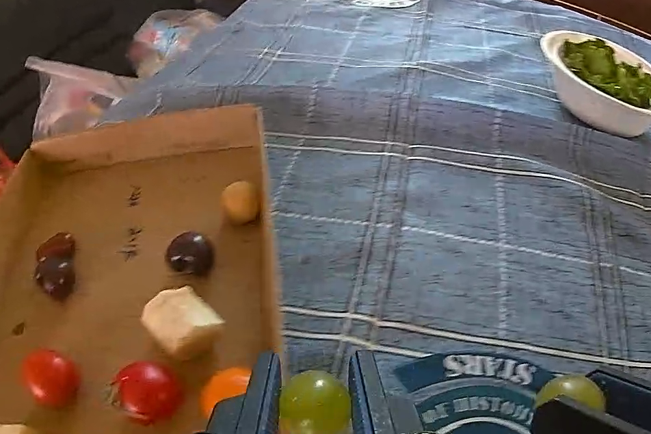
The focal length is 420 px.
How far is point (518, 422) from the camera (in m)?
0.183
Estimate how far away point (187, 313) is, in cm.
20.3
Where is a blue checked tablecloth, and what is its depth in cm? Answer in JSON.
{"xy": [539, 230], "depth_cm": 25.5}
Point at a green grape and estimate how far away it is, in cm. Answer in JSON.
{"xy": [314, 406], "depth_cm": 11.0}
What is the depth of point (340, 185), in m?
0.292
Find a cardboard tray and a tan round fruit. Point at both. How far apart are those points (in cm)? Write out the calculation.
Cardboard tray: pixel (5, 189), depth ≈ 25.8 cm
Tan round fruit: pixel (241, 201), depth ≈ 26.2 cm
Difference in the image plane ≈ 19.1 cm
Depth difference = 26.2 - 25.8 = 0.4 cm
Straight-line distance = sqrt(difference in the image plane^2 + depth difference^2) = sqrt(19.1^2 + 0.4^2) = 19.1 cm
